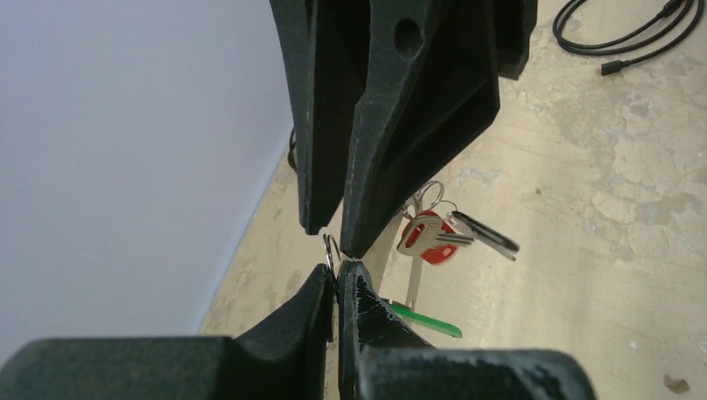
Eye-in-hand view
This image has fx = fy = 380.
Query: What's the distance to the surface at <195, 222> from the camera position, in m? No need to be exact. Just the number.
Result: 0.69
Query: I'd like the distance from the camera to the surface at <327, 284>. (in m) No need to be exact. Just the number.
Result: 0.12
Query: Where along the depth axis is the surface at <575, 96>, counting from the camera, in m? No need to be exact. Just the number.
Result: 0.45
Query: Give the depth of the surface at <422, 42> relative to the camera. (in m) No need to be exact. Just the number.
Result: 0.09
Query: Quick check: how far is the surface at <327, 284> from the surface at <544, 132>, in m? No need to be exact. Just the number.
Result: 0.42
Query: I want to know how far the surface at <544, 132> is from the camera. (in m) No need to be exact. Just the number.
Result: 0.45
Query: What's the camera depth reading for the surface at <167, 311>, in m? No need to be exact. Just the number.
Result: 0.65
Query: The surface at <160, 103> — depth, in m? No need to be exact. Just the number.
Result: 0.65
